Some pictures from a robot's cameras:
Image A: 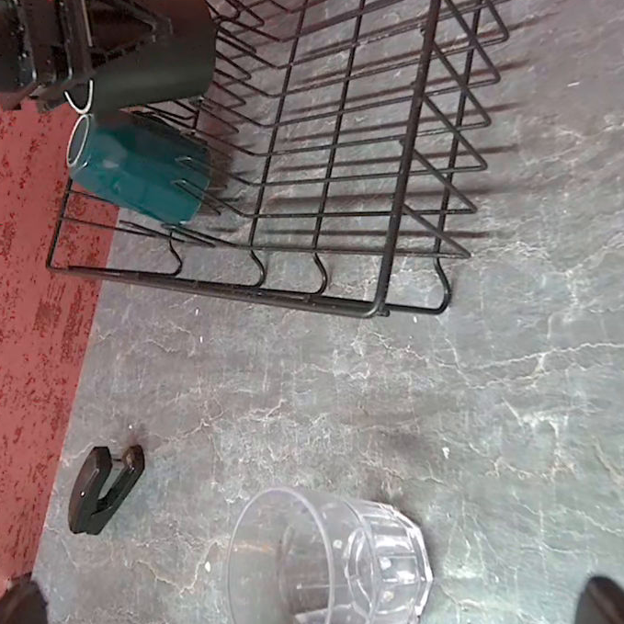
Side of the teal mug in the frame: left.
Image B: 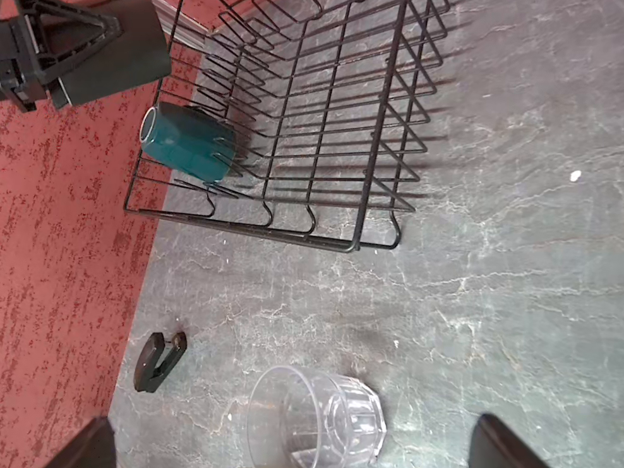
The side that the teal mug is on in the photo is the left.
